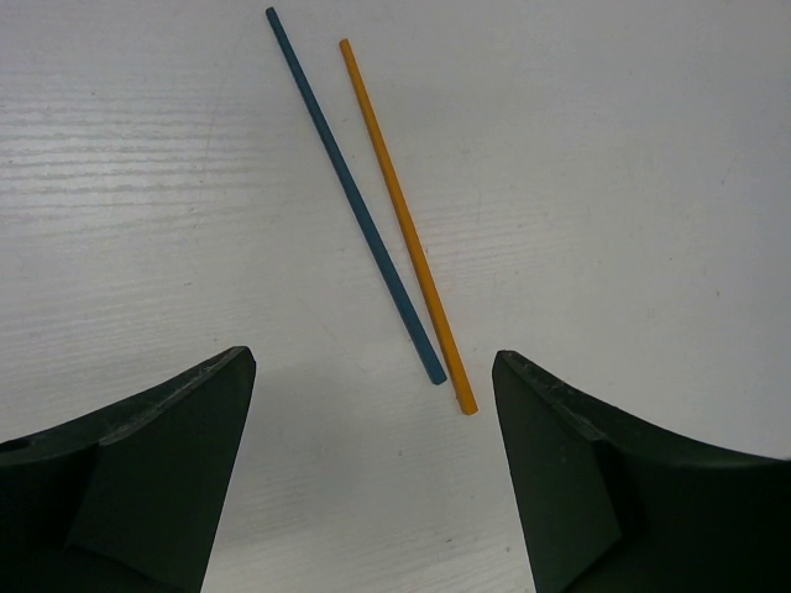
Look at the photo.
> are your jaws left of the dark blue utensil at (352, 198)? Return JSON.
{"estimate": false}
> If the gripper's fingertips can go 5 inches, is the orange utensil at (402, 222) too far away to reach in a straight line? Return JSON.
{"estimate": false}
